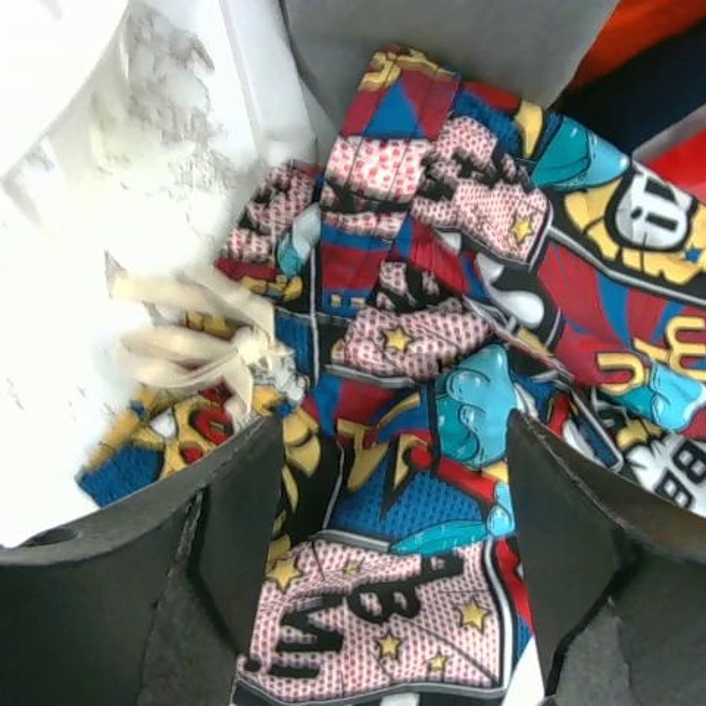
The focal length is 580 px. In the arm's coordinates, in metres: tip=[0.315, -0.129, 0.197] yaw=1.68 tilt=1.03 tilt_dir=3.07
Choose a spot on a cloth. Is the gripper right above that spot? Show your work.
Cloth: pixel (628, 106)
Where the gripper would land: (312, 429)
Error right in the picture ≈ 0.144 m
Error up in the picture ≈ 0.158 m
Picture right, in the arm's axes = (cos(yaw), sin(yaw)) = (cos(1.68), sin(1.68)) = (-0.109, 0.994)
Picture up, in the arm's axes = (-sin(yaw), cos(yaw)) = (-0.994, -0.109)
Move = error right × picture right + error up × picture up = 0.144 × (-0.109, 0.994) + 0.158 × (-0.994, -0.109) = (-0.173, 0.126) m
New position = tip + move = (0.315, -0.129) + (-0.173, 0.126) = (0.142, -0.003) m
Length of the move = √((-0.173)² + 0.126²) = 0.214 m
Lined up (within 0.02 m)? 0.214 ≥ 0.02, so no
